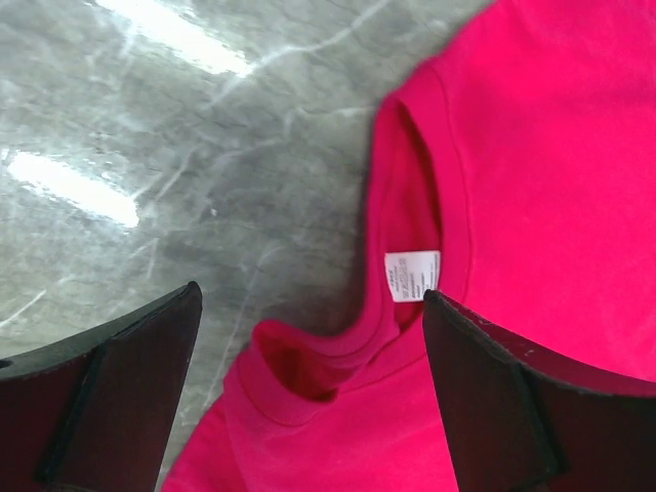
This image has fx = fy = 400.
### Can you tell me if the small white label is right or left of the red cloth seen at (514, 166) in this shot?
left

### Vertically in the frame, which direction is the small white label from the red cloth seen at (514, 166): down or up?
down

